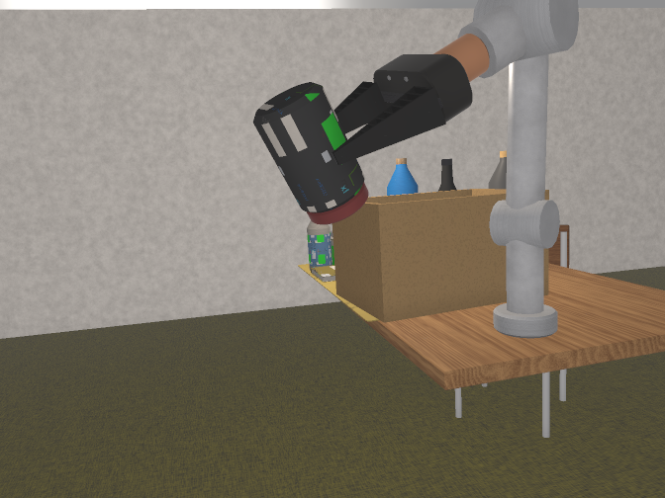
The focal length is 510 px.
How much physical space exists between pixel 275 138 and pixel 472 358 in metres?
0.466

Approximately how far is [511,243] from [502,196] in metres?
0.196

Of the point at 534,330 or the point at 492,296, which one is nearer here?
the point at 534,330

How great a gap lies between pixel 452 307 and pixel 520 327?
0.185 m

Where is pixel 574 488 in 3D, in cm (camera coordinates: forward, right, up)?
(178.8, 85.4, -84.6)

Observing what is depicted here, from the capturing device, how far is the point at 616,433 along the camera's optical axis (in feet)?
6.978

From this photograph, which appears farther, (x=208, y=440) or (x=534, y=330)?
(x=208, y=440)

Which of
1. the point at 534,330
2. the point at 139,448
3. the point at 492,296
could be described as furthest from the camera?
the point at 139,448

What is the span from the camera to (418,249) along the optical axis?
94.7 cm

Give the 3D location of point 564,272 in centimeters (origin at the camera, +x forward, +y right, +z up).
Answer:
(127.7, 58.5, -5.9)

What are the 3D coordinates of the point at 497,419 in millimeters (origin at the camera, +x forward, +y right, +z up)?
(2303, 749, -775)

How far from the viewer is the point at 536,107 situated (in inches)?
31.05

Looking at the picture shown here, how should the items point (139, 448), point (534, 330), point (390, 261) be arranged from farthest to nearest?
point (139, 448), point (390, 261), point (534, 330)

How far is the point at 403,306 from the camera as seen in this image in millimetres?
952

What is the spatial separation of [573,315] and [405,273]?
31.2cm

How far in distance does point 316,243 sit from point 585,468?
137.0cm

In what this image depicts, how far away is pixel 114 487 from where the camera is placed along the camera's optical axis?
196.5cm

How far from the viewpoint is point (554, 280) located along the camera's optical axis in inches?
47.25

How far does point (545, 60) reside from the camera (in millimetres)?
787

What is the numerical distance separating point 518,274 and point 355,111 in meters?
0.435

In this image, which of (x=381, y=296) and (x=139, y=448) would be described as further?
(x=139, y=448)

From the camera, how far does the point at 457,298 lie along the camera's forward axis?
0.990 meters

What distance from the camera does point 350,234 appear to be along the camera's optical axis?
1056 millimetres
